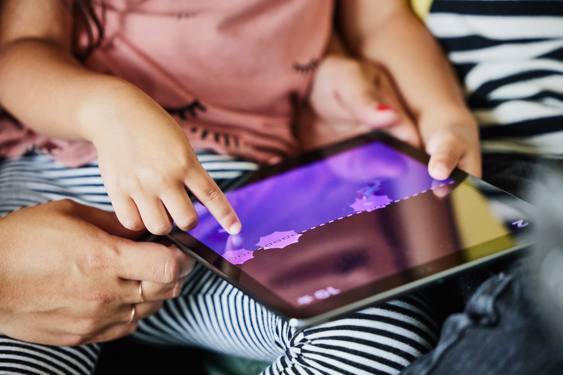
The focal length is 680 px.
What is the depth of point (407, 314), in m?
0.464
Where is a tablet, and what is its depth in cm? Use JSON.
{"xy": [353, 230], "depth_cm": 45.4}
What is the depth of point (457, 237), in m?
0.432
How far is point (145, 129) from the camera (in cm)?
45.0
